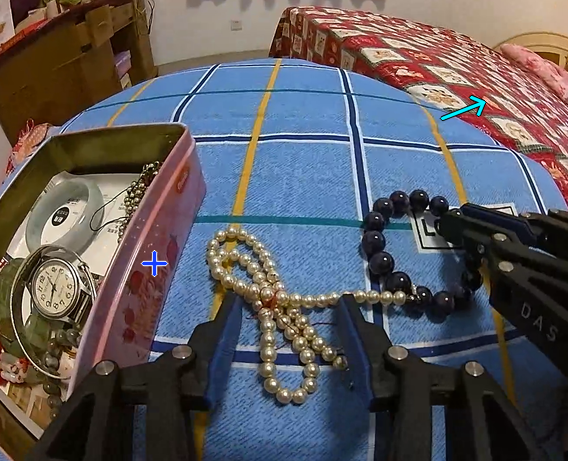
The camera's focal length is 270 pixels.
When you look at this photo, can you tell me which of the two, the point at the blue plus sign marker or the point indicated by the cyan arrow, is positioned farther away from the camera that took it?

The point indicated by the cyan arrow.

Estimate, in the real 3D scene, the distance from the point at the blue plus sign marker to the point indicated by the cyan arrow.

49.3 cm.

